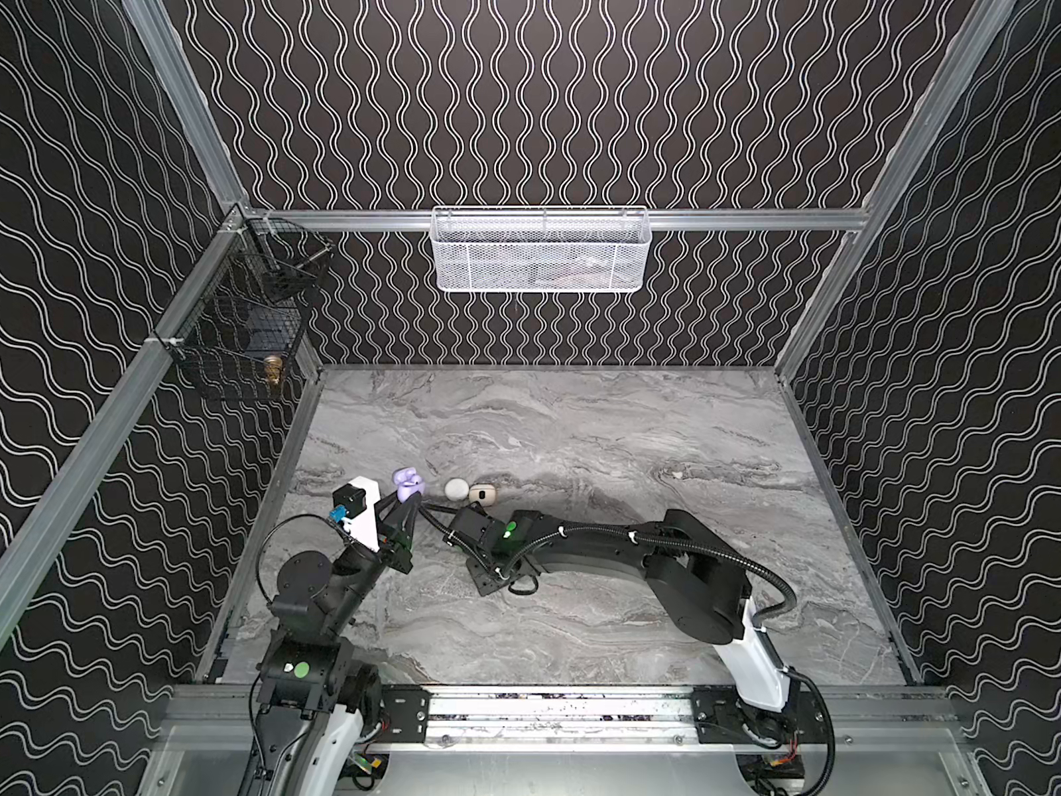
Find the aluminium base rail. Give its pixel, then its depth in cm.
(198, 716), 77.7 cm
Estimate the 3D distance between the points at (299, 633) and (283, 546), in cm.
44.2
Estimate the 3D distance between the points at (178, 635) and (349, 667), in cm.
42.8
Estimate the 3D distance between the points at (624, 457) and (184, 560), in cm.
82.7
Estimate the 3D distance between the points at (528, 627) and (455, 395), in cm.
55.7
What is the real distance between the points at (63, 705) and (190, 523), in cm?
28.0
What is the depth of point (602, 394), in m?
1.181
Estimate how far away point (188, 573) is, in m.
0.814
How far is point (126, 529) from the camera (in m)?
0.685
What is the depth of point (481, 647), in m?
0.830
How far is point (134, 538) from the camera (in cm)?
69.6
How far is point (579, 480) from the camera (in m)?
1.031
